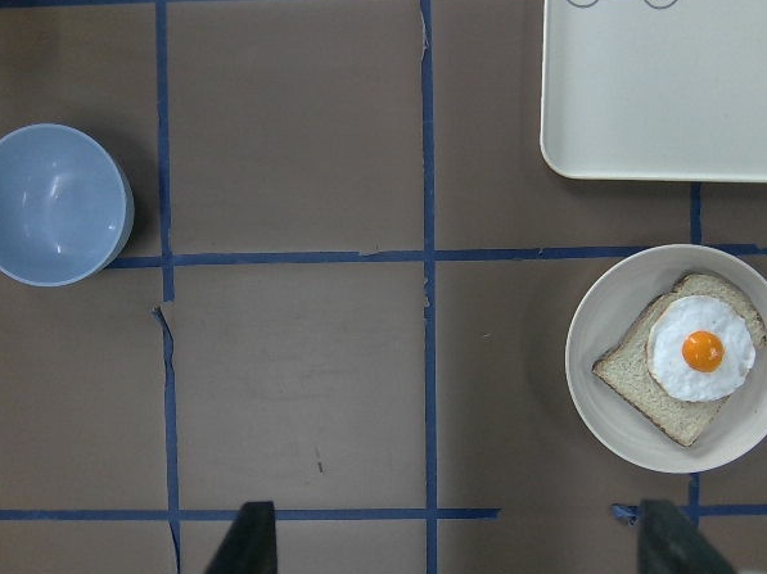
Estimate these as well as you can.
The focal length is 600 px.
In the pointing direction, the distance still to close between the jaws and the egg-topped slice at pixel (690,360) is 34.8 cm.
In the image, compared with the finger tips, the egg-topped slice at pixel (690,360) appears higher.
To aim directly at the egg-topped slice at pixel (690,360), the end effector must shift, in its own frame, down.
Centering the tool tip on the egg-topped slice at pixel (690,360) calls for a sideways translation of 22.8 cm to the right.
